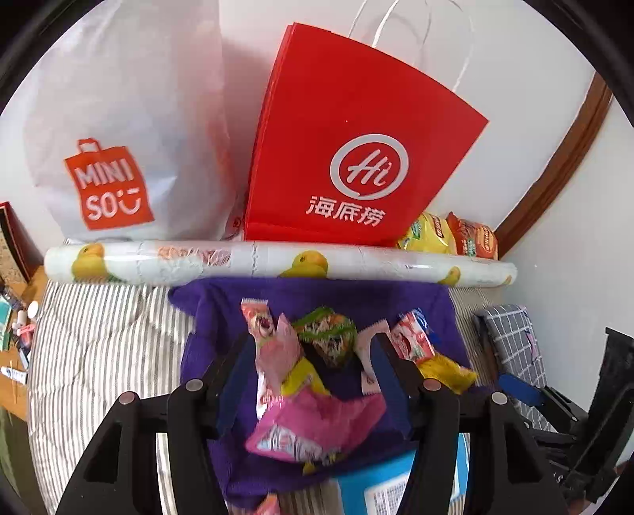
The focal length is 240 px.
**From the surface at (x=376, y=405), how far is the surface at (x=426, y=348)?**
12.7 centimeters or so.

**Depth to the surface at (x=278, y=227), please.**
Roughly 28.9 centimeters.

**Which object lies further away from the lens, the surface at (x=256, y=317) or the surface at (x=376, y=405)?**
It would be the surface at (x=256, y=317).

**Depth comparison between the surface at (x=256, y=275) and the surface at (x=287, y=98): which is farther?**
The surface at (x=256, y=275), it's more distant.

**Where along the depth axis is the surface at (x=312, y=266), counting from the camera?**
I'd estimate 26.1 centimeters.

**Compute the depth of the surface at (x=426, y=348) in camera coordinates.**
It's 27.8 centimeters away.

